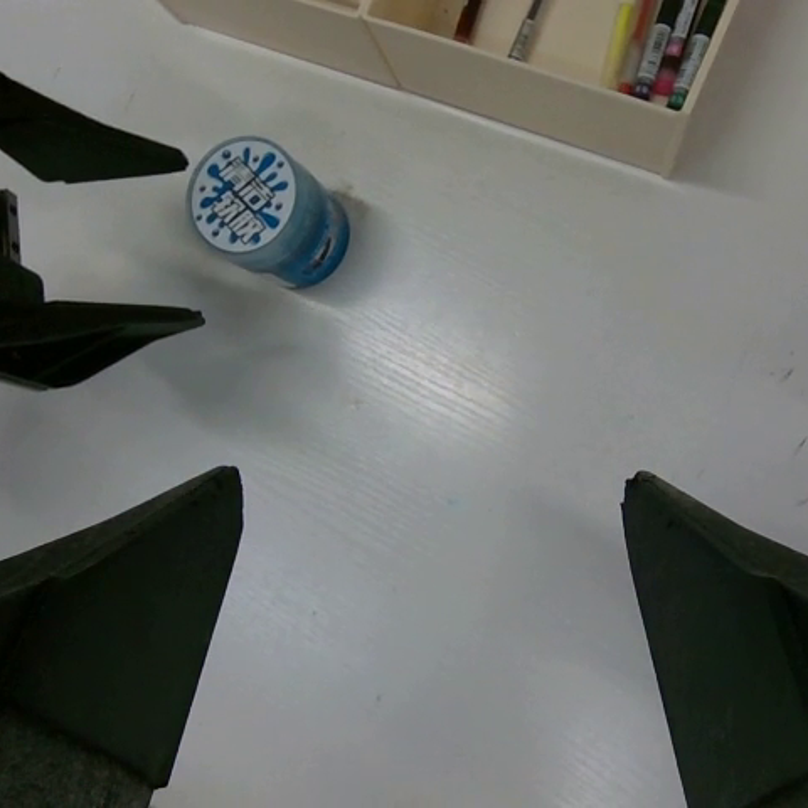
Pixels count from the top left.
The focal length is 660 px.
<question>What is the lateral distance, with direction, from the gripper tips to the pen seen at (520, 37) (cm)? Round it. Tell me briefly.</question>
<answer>4 cm to the right or so.</answer>
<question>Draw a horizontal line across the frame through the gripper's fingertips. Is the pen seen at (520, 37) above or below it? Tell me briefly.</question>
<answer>The pen seen at (520, 37) appears above the gripper's fingertips in the frame.</answer>
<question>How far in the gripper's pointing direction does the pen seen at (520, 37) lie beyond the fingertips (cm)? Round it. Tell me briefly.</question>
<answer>32 cm forward.</answer>
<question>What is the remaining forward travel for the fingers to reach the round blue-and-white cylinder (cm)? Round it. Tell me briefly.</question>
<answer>About 20 cm, forward only.</answer>
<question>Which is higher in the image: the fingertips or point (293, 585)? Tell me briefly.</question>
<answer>The fingertips are higher in the image.</answer>
